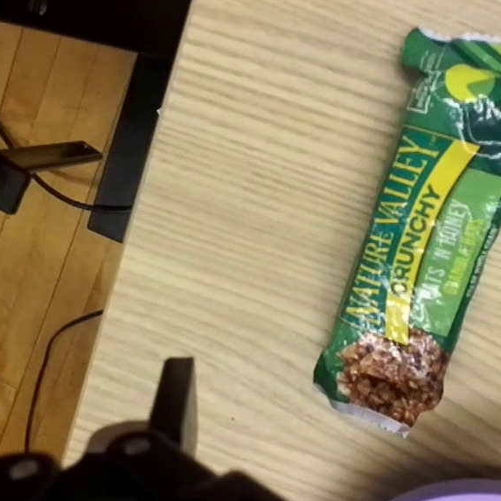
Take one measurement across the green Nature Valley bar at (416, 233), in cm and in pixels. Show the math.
Physical size ≈ 13.0 cm
Endpoints: (346, 411), (494, 39)
Size in the image = √((494 − 346)² + (411 − 39)²) = 400 px
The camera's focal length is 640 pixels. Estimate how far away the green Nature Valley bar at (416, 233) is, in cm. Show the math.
Distance = focal length × physical size ÷ size in the image = 640 × 13.0 ÷ 400 = 20.8 cm
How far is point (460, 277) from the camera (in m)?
0.200
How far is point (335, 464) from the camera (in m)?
0.257
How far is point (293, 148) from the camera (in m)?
0.224
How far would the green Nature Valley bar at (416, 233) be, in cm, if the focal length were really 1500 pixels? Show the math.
Distance = focal length × physical size ÷ size in the image = 1500 × 13.0 ÷ 400 = 48.8 cm
